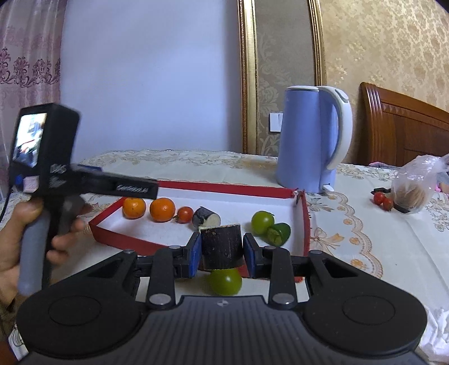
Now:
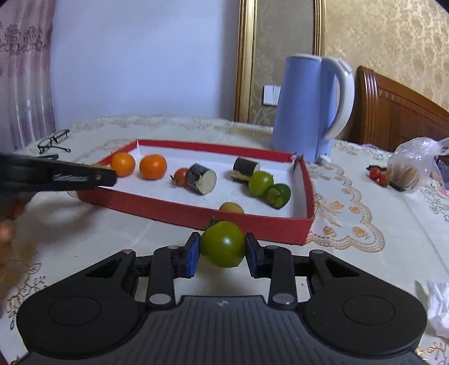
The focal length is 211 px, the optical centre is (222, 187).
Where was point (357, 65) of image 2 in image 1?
[359, 82]
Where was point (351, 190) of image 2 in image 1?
[353, 219]
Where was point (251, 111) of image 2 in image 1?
[258, 139]
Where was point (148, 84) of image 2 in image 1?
[157, 117]
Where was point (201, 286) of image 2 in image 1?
hidden
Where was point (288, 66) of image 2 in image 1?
[287, 99]
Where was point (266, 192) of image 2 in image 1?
[266, 231]
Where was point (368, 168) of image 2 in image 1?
[372, 192]
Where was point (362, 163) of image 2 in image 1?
[367, 187]
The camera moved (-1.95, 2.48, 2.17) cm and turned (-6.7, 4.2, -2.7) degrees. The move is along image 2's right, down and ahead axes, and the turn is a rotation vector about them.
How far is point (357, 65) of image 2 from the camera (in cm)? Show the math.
Match in image 1: (359, 82)
Lens distortion: too large to triangulate
Depth ≈ 80.6 cm
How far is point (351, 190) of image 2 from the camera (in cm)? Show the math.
Match in image 1: (353, 219)
Lens distortion: too large to triangulate
Depth ≈ 32.3 cm
